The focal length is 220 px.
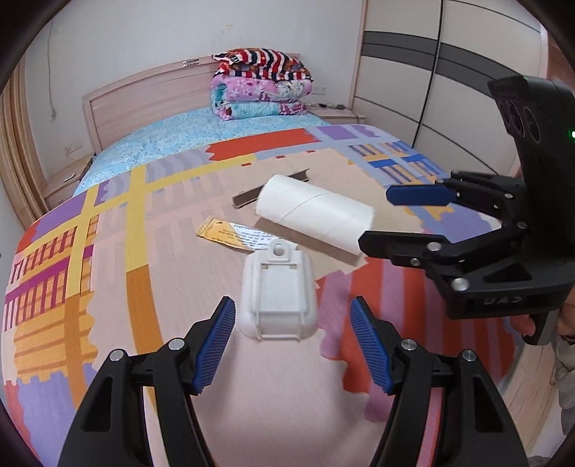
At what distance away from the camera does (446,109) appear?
3.645ft

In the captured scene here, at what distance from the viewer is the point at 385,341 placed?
0.254 ft

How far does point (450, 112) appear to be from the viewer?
109.9 cm

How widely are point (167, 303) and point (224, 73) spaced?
1.413 m

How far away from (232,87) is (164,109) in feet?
2.116

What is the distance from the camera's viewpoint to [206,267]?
6.72 inches

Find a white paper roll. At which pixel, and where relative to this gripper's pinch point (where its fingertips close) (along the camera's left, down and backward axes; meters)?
(316, 216), offset (-0.019, -0.059, -0.047)

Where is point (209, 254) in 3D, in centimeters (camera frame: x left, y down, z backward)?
(7.2, 0.7, -17.9)

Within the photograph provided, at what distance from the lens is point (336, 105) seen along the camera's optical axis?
181.6 cm

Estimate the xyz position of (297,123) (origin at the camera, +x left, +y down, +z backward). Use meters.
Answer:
(-0.024, -0.755, -1.209)

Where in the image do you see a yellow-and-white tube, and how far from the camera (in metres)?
(237, 235), 0.188 metres

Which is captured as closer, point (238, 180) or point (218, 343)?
point (218, 343)

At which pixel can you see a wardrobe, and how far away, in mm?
[431,90], 1135 mm

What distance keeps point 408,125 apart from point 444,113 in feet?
1.258

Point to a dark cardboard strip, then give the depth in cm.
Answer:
(248, 198), 22.2 cm

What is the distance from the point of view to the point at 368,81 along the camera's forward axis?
1.608 metres

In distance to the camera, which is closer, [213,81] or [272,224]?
[272,224]

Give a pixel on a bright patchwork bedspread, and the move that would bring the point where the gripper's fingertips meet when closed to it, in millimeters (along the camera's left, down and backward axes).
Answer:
(108, 273), offset (174, -9, -22)

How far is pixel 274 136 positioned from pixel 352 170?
148mm

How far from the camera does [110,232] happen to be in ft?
0.599

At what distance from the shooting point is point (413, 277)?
7.07 inches

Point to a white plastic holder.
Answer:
(279, 295)

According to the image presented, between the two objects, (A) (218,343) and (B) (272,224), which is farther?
(B) (272,224)
